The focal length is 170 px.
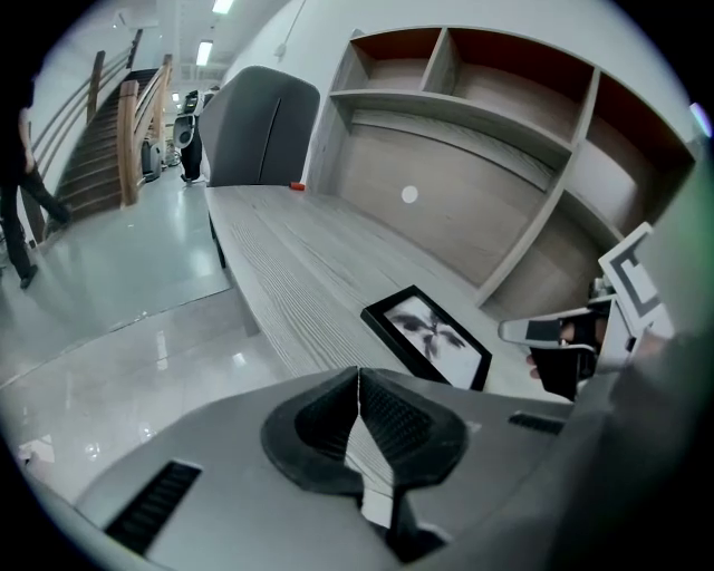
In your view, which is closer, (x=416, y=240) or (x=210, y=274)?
(x=416, y=240)

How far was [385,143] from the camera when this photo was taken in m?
0.417

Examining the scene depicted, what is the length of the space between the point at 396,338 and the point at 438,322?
0.259ft

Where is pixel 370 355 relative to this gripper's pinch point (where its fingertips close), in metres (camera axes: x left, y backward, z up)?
(-0.006, -0.045, -0.014)

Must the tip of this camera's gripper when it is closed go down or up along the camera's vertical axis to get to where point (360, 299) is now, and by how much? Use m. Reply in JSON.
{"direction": "up", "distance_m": 0.036}

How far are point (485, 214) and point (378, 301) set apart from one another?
1.179ft

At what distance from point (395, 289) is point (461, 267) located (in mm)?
272

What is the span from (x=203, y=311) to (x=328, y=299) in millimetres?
770

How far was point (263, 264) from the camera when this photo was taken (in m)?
0.202

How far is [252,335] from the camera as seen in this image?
2.584 feet

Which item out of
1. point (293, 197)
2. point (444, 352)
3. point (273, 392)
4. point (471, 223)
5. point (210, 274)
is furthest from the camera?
point (210, 274)

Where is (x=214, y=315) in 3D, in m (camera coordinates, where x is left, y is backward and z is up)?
(0.659, -0.642, -0.136)

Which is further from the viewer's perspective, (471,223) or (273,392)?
(471,223)

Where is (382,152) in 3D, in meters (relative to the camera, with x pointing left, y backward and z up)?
(-0.081, -0.435, 0.415)

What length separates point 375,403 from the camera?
86 mm

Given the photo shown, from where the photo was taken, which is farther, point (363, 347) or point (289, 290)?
point (289, 290)

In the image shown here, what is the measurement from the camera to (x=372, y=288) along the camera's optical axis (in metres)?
0.234

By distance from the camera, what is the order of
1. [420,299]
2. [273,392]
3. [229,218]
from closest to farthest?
1. [273,392]
2. [420,299]
3. [229,218]

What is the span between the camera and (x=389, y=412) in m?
0.073

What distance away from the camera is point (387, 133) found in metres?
0.398

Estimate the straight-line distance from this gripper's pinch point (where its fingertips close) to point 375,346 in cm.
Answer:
5.6

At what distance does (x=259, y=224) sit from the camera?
0.275 meters

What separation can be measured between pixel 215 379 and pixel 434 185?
1.094 meters

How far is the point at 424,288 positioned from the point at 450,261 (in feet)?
0.676

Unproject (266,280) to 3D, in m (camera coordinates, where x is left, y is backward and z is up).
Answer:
(0.106, -0.184, 0.006)

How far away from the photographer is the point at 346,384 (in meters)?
0.089

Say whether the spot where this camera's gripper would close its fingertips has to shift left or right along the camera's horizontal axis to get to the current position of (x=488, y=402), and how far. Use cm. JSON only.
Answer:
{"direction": "right", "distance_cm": 4.8}
